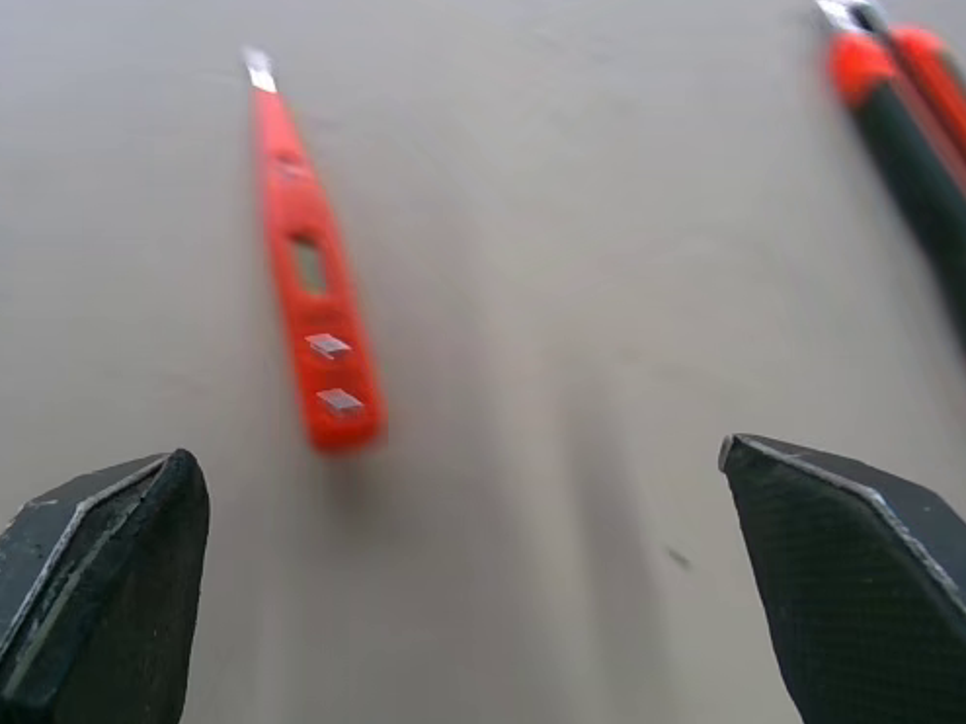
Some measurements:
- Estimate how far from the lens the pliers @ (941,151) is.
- About 198 millimeters from the camera.
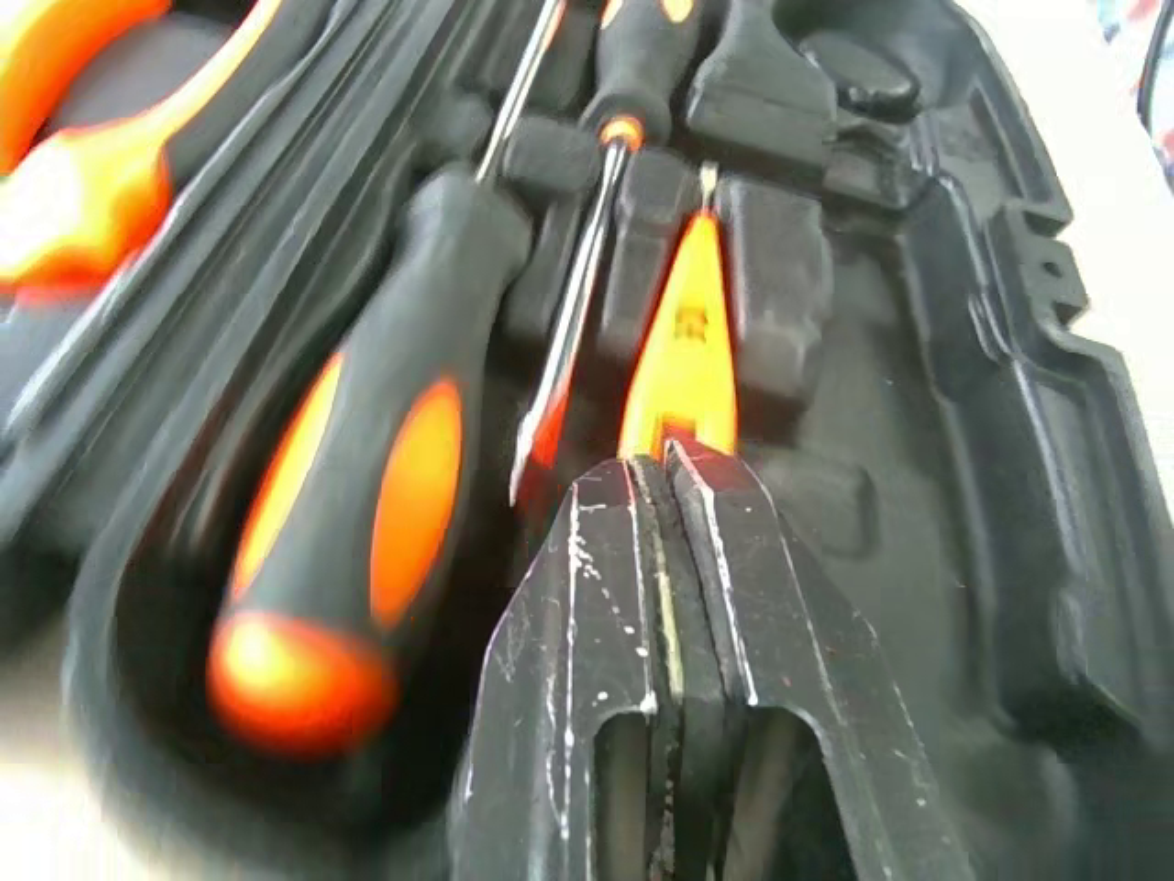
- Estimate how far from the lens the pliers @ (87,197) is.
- About 104 millimeters from the camera.
